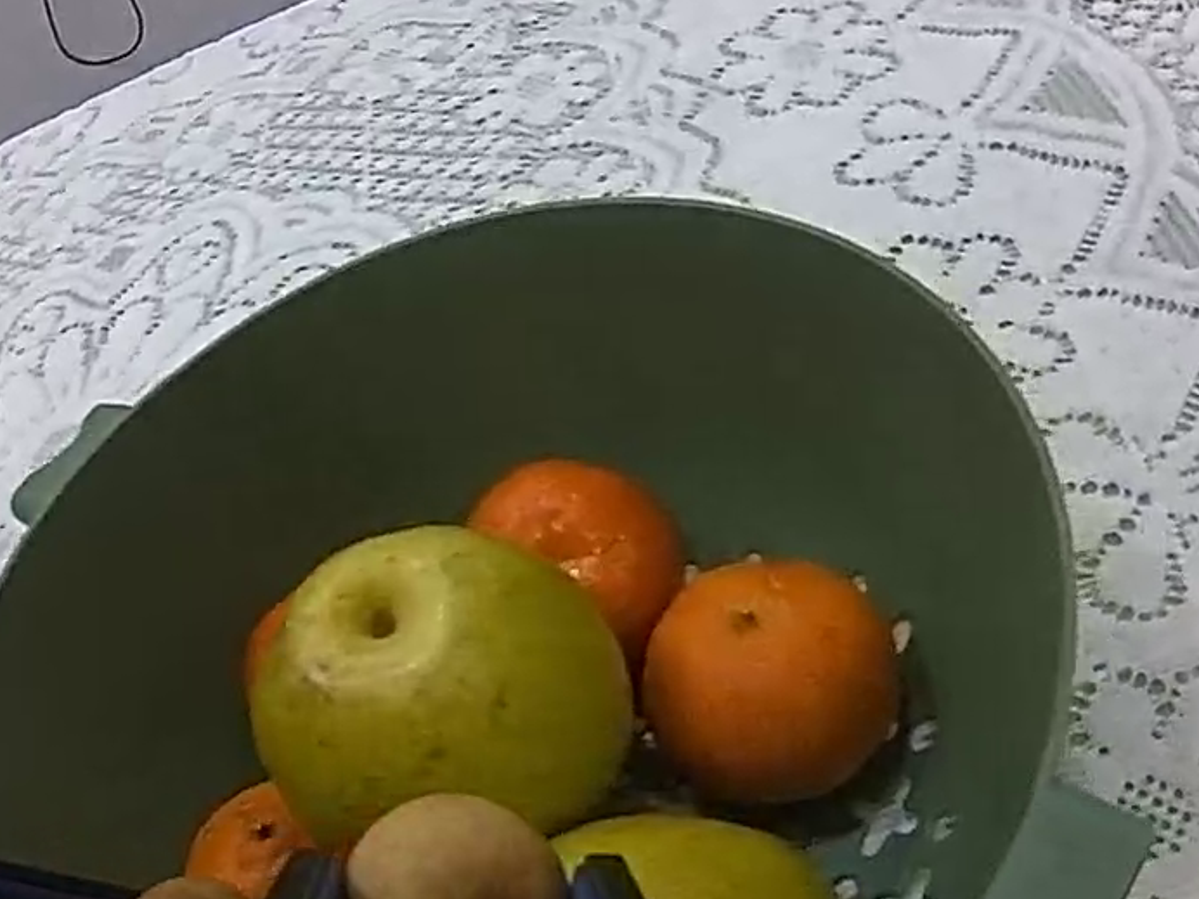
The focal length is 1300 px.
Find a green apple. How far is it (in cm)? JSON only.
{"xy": [437, 657], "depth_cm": 20.0}
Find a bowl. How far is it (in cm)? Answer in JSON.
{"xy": [744, 361], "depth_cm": 24.7}
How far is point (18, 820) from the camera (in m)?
0.236
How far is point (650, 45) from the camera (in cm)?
43.1
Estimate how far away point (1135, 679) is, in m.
0.230
